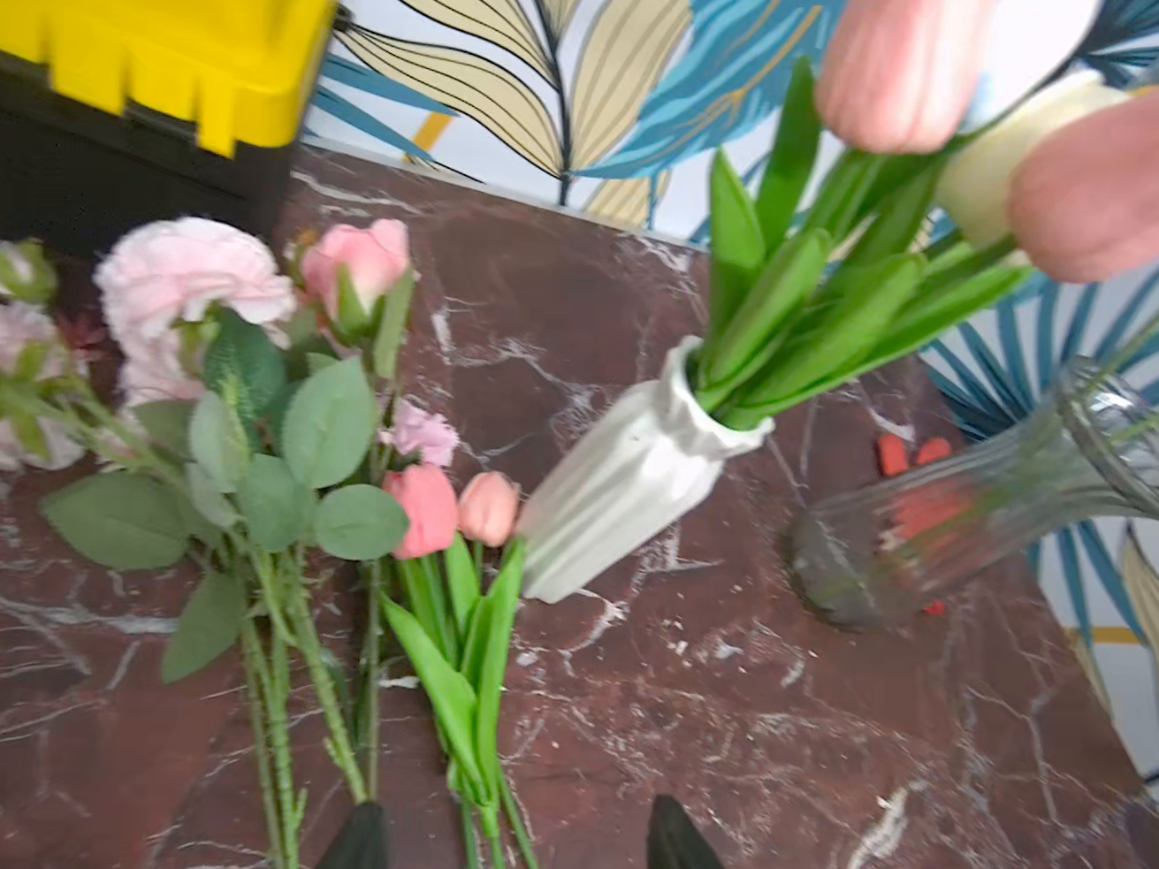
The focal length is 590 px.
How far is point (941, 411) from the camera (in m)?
0.72
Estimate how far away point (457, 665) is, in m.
0.33
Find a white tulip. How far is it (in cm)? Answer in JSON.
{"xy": [972, 193], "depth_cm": 16.6}
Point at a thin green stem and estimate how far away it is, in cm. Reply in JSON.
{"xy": [513, 811], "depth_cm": 31.3}
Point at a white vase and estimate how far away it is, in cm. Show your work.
Pixel: (643, 466)
Edges: (584, 436), (666, 526)
Apparent size = sqrt((666 - 584)^2 + (526 - 436)^2) = 122 px
Physical size ≈ 5.6 cm
Distance = focal length * physical size / apparent size = 590 * 5.6 / 122 = 27.1 cm
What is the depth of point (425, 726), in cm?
32.2
